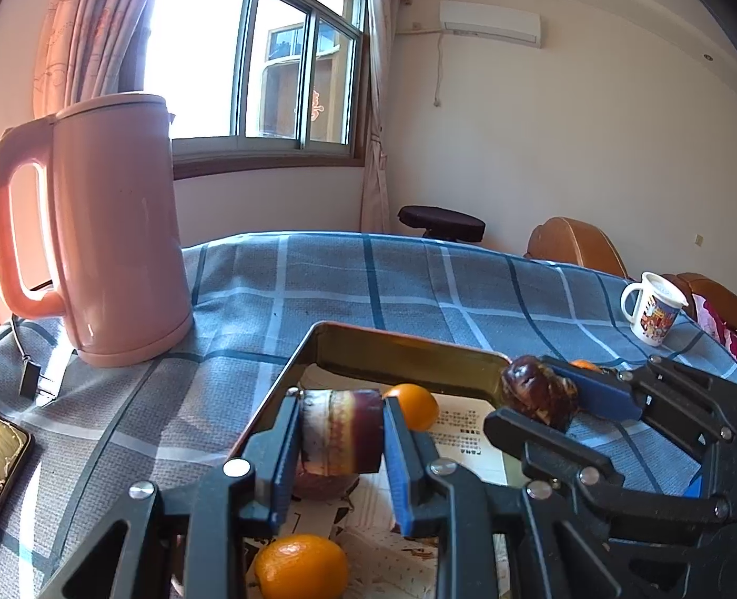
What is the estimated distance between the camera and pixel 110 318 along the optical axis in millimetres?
205

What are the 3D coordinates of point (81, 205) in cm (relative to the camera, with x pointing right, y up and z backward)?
(-21.4, 7.9, -16.3)

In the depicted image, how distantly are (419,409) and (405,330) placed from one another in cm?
13.8

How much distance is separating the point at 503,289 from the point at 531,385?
33.0 cm

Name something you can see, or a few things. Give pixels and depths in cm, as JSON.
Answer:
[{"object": "gold tin tray", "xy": [402, 341], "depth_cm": 23.2}, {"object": "pink kettle", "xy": [113, 228], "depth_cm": 19.0}, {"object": "reddish-brown fruit", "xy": [321, 486], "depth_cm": 14.5}]

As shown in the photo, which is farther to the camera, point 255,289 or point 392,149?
point 392,149

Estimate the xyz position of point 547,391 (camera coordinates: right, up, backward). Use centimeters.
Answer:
(6.7, -3.2, -10.3)

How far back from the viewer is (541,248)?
5.707 ft

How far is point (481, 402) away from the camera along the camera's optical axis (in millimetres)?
232

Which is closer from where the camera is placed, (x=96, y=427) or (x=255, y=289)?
(x=96, y=427)

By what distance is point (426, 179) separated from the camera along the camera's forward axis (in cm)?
242.2

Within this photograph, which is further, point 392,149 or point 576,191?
point 392,149

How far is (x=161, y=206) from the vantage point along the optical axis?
0.231m

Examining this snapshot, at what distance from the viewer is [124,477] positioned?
0.124m

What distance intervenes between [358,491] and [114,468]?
0.149m

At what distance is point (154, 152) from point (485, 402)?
338 mm

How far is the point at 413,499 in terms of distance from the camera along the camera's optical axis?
68 millimetres

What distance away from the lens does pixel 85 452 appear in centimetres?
12.7
